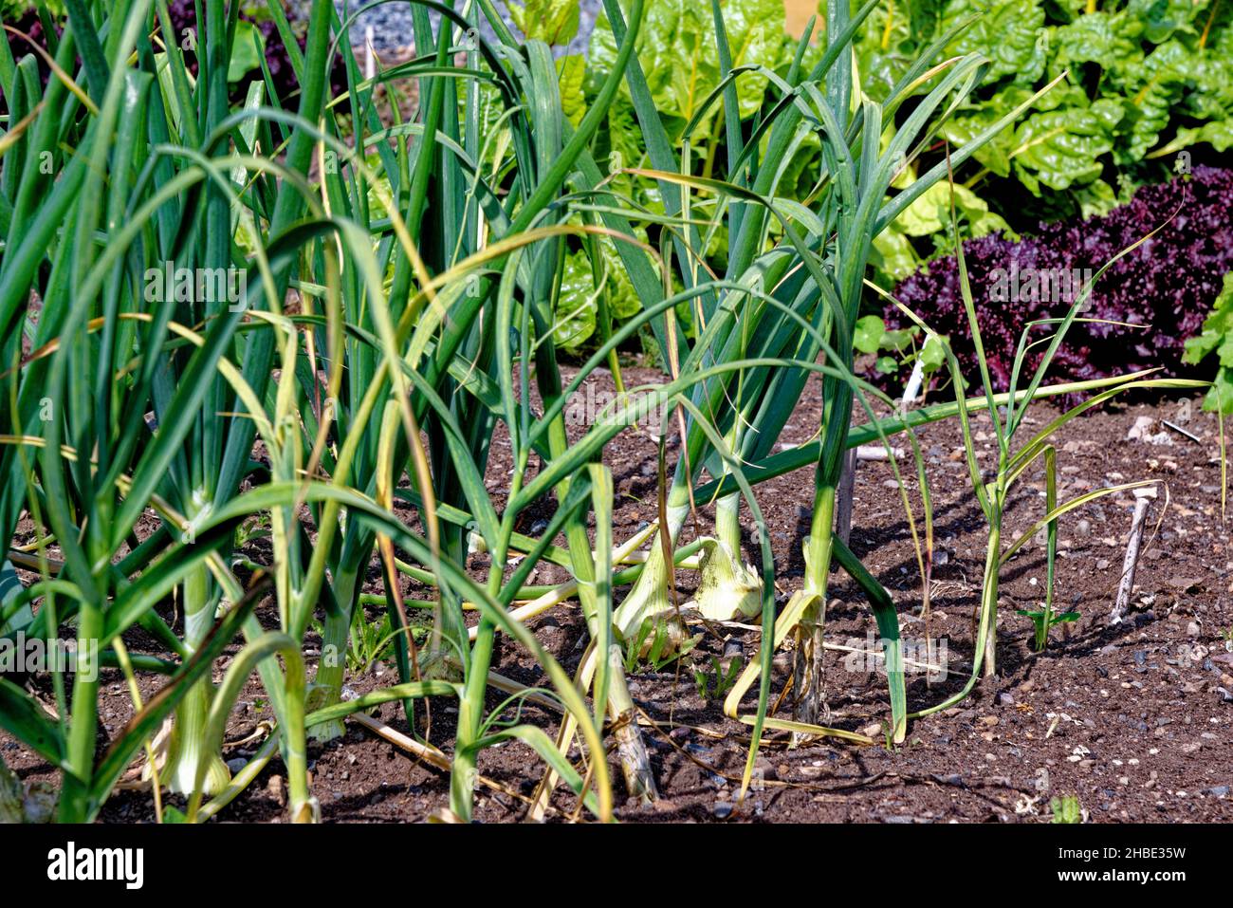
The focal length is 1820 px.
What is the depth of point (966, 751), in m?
1.375
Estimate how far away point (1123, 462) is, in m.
1.990
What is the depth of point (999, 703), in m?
1.444
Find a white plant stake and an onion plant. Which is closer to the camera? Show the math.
White plant stake: at (1132, 551), depth: about 155.0 cm
Onion plant: at (1024, 458), depth: about 139.3 cm
Comparison: 139.3 < 155.0
Closer to the camera: onion plant
